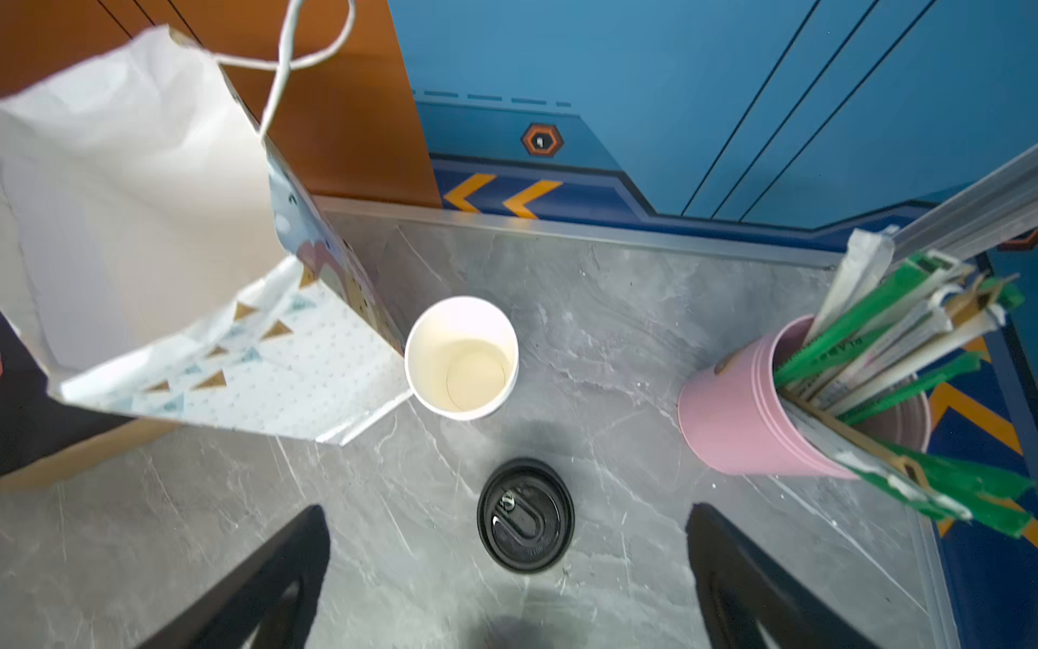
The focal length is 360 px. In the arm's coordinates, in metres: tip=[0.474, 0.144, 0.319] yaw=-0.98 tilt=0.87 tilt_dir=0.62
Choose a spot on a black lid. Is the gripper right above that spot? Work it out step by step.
Black lid: at (524, 498)
Going straight down, the gripper lands at: (517, 495)
Offset right in the picture: about 0.006 m
Offset up in the picture: about -0.003 m
Picture right, in the arm's axes = (cos(yaw), sin(yaw)) = (cos(-0.98), sin(-0.98)) = (0.557, -0.830)
Picture up, in the arm's axes = (-sin(yaw), cos(yaw)) = (0.830, 0.557)
Move = offset right * picture right + offset up * picture up = 0.006 * (0.557, -0.830) + (-0.003) * (0.830, 0.557) = (0.001, -0.007) m
New position = tip + move = (0.474, 0.144) + (0.001, -0.007) = (0.475, 0.137) m
Distance to move = sqrt(0.001^2 + (-0.007)^2) = 0.007 m
Lined up (within 0.02 m)? 0.007 < 0.02, so yes
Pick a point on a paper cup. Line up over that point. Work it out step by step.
Paper cup: at (463, 345)
Going straight down, the gripper lands at: (517, 495)
Offset right in the picture: about -0.050 m
Offset up in the picture: about 0.119 m
Picture right, in the arm's axes = (cos(yaw), sin(yaw)) = (cos(-0.98), sin(-0.98)) = (0.557, -0.830)
Picture up, in the arm's axes = (-sin(yaw), cos(yaw)) = (0.830, 0.557)
Move = offset right * picture right + offset up * picture up = -0.050 * (0.557, -0.830) + 0.119 * (0.830, 0.557) = (0.071, 0.108) m
New position = tip + move = (0.474, 0.144) + (0.071, 0.108) = (0.545, 0.252) m
Distance to move = sqrt(0.071^2 + 0.108^2) = 0.129 m
Lined up already (within 0.02 m)? 0.129 >= 0.02, so no
